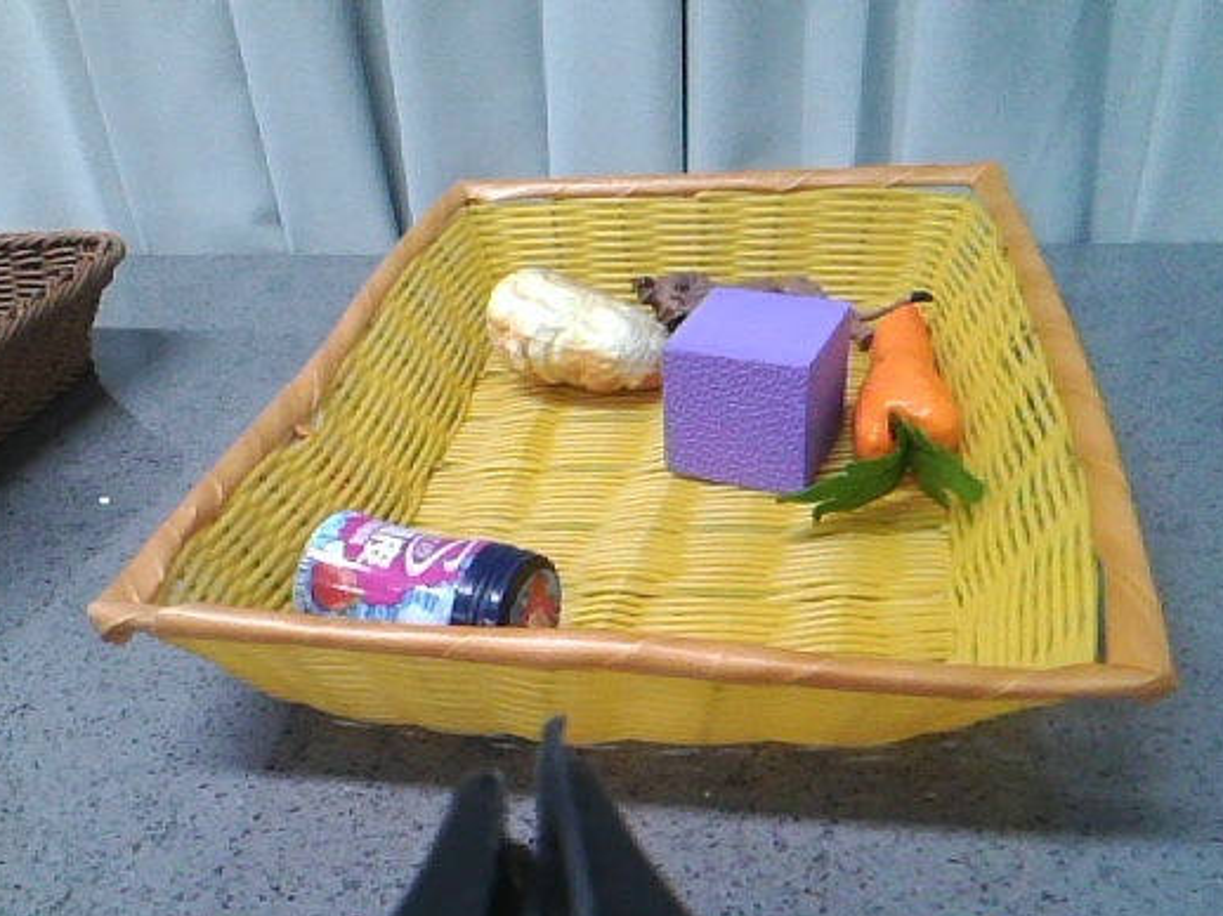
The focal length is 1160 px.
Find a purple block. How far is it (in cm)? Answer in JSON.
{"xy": [756, 364], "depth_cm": 44.4}
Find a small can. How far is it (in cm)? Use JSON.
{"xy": [367, 567], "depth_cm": 37.1}
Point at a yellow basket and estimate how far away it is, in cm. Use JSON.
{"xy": [723, 619], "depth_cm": 40.8}
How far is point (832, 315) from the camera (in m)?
0.466
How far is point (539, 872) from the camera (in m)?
0.097
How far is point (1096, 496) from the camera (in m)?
0.345
